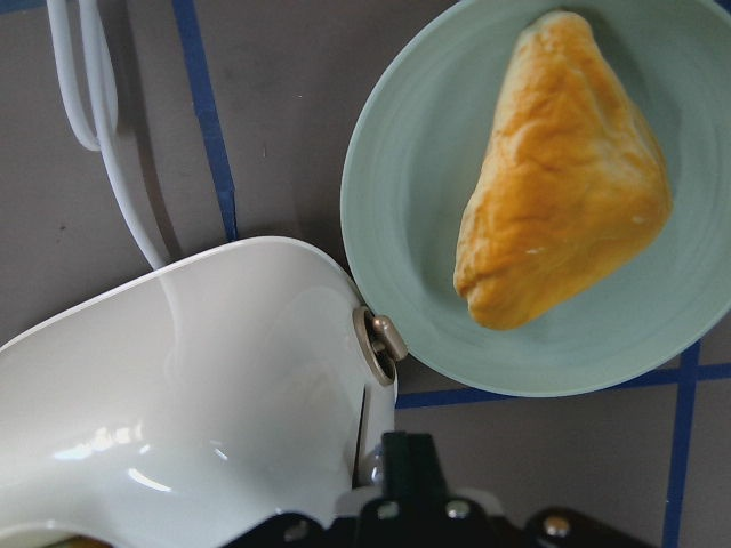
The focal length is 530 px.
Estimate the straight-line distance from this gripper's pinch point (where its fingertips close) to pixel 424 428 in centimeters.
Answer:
16.6

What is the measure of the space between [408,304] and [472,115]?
0.099m

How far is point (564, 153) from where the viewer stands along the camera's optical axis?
210 mm

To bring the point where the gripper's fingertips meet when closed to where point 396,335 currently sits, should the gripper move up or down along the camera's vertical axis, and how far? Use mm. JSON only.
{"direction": "up", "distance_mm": 30}

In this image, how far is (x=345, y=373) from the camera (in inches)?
8.31

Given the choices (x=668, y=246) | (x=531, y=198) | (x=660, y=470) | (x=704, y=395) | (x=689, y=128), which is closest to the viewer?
(x=531, y=198)

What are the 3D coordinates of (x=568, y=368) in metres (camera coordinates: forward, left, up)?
(0.279, -0.104, -0.052)

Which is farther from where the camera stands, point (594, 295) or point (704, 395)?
point (704, 395)

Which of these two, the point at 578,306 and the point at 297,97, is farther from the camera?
the point at 578,306

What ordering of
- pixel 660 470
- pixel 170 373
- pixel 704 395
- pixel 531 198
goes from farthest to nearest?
pixel 660 470
pixel 704 395
pixel 531 198
pixel 170 373

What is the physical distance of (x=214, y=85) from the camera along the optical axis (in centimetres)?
25.2

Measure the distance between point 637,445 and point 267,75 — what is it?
0.973ft

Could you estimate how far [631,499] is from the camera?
333mm

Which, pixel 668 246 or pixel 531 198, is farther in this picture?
pixel 668 246

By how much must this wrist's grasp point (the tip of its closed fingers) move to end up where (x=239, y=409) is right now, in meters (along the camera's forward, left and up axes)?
(0.000, 0.051, 0.018)

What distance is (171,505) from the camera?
0.140 metres

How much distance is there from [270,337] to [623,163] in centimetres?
15.4

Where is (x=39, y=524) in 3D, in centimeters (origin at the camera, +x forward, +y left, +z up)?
(14.0, 8.9, -6.8)

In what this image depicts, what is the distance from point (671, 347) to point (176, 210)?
26.2 centimetres

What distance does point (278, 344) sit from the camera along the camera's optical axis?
191 mm

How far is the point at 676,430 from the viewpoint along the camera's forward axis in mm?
313

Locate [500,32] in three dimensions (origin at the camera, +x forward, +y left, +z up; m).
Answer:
(0.227, -0.055, 0.102)

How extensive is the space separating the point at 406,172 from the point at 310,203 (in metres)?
0.053

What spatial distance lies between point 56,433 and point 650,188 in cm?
22.8

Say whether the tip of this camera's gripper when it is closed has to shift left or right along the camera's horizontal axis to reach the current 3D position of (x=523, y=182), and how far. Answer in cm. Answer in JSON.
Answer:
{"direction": "right", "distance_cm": 5.1}

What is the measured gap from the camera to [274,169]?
0.266 metres

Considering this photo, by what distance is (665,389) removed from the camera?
30.3cm
